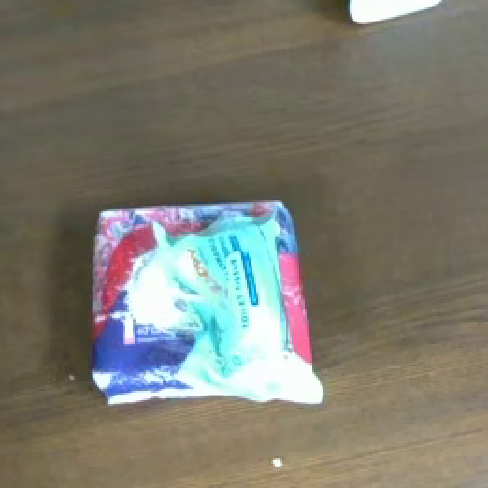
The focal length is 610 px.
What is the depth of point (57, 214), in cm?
47.0
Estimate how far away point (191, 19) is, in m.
0.527
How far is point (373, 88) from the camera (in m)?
0.490
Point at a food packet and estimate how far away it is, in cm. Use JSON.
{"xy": [199, 301], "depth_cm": 35.9}
